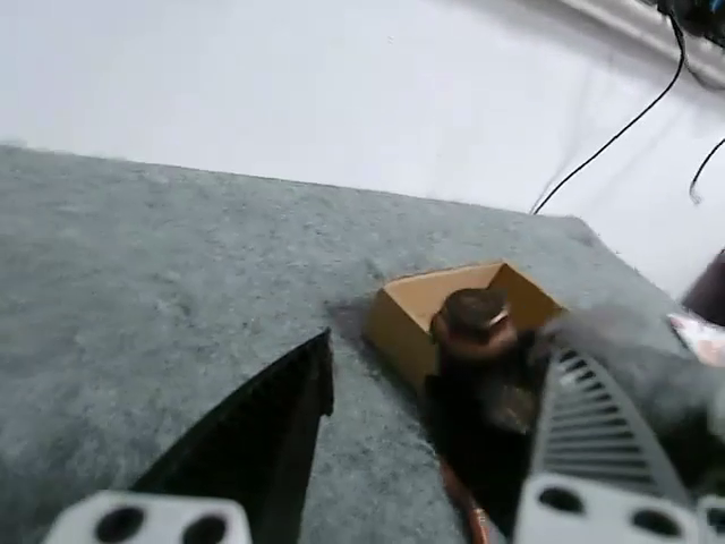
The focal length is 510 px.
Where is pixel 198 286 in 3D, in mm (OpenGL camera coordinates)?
(-100, -8, -313)

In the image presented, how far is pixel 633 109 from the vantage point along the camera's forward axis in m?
0.66

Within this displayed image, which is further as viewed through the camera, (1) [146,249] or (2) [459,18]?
(2) [459,18]

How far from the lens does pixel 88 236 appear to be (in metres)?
0.32

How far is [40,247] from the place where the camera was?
0.30m

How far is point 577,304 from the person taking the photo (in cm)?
47.2

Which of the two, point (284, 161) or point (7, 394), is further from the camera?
point (284, 161)

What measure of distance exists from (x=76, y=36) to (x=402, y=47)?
10.36 inches

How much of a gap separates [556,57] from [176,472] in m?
0.58

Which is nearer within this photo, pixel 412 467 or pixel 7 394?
pixel 7 394

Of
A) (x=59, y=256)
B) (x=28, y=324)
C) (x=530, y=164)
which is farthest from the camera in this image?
(x=530, y=164)

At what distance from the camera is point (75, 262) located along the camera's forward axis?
294mm

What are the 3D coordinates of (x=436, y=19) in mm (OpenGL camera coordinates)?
(68, 229, -463)

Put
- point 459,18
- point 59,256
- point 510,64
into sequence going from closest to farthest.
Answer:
point 59,256, point 459,18, point 510,64

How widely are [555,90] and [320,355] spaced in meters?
0.56

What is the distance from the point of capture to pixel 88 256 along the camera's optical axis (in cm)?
30.3

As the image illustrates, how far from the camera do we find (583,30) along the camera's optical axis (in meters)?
0.54

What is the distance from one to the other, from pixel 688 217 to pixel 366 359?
32.09 inches

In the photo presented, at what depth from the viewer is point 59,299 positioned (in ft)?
0.88

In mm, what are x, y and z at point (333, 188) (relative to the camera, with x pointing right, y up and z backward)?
(-28, 84, -505)

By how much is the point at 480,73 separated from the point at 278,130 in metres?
0.22

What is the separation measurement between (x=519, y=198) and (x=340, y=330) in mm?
432

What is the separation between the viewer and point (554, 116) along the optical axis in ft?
1.98
